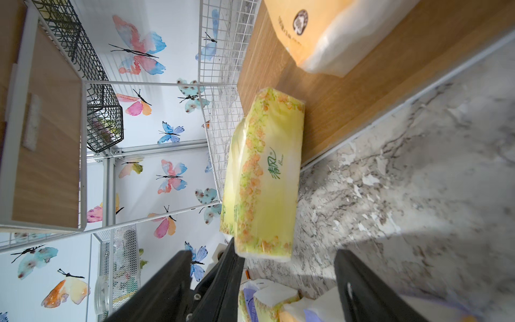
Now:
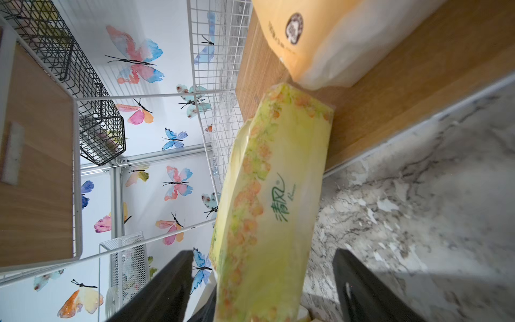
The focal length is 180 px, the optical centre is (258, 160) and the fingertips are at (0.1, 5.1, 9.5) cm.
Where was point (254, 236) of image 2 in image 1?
[258, 189]
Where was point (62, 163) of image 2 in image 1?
[71, 139]
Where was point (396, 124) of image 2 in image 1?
[379, 106]
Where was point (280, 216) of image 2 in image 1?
[274, 175]
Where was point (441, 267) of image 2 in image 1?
[410, 226]
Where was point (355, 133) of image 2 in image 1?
[345, 117]
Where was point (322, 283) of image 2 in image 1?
[312, 261]
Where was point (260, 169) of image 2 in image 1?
[258, 145]
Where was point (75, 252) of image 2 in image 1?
[80, 224]
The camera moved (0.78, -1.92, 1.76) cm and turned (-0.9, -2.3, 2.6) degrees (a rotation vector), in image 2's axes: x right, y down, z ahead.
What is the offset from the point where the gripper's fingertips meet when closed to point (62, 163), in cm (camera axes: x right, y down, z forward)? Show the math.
Match in image 1: (71, 139)
Lens distortion: small
With the camera's turn undone = (71, 139) rotated by (0.9, 2.3, -2.6) degrees = (84, 145)
Shift in x = 84 - 62 = 22 px
Pixels from centre = 84 - 258 = -174 px
Depth = (focal length * move right - pixels from centre * move ahead) / shift = (180 * 0.78 - (-174) * 1.76) / 22 = (140.4 - (-306.24)) / 22 = 446.64 / 22 = 20.3 cm
Right of the camera = (x - centre x) * depth / focal length = (62 - 258) * 20.3 / 180 = -22.1 cm
Down from the camera = (y - centre y) * depth / focal length = (163 - 160) * 20.3 / 180 = 0.3 cm
Offset = (right, down, depth) - fingertips = (-22.1, 0.3, 20.3) - (0.1, 5.1, 9.5) = (-22.2, -4.8, 10.8) cm
If I closed now, would that point be between the fingertips? no
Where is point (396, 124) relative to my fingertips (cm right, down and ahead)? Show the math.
Match in image 1: (379, 106)
Lens distortion: small
With the camera's turn undone = (379, 106) rotated by (0.9, 2.3, -2.6) degrees = (388, 96)
Shift in y = 96 - 124 = -28 px
Pixels from centre = 96 - 160 = -64 px
Depth = (focal length * move down - pixels from centre * move ahead) / shift = (180 * (-1.92) - (-64) * 1.76) / (-28) = (-345.6 - (-112.64)) / (-28) = -232.96 / (-28) = 8.3 cm
Right of the camera ≈ 6.4 cm
Down from the camera ≈ -1.5 cm
Offset = (right, down, depth) - fingertips = (6.4, -1.5, 8.3) - (0.1, 5.1, 9.5) = (6.3, -6.6, -1.2) cm
If I closed now, would that point be between the fingertips? no
